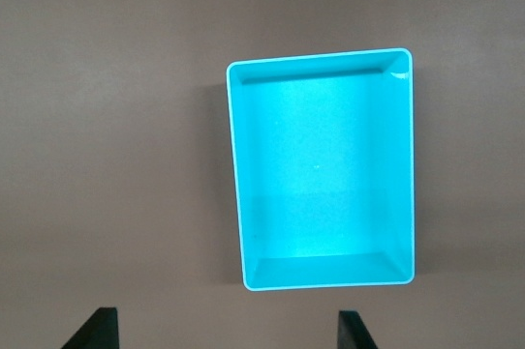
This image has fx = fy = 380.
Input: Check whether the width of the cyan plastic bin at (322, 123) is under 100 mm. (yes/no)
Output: No
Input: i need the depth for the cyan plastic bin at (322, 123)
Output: It's about 0.607 m away.
